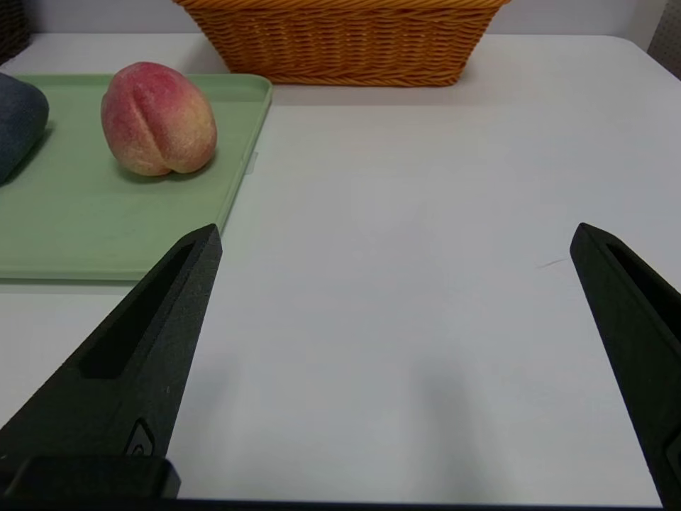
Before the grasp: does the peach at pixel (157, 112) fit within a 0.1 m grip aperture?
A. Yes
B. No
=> A.
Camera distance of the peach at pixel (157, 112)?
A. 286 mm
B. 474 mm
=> A.
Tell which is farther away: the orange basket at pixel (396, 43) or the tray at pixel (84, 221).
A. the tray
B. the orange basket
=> B.
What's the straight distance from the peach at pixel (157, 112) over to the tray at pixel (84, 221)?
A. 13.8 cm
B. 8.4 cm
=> B.
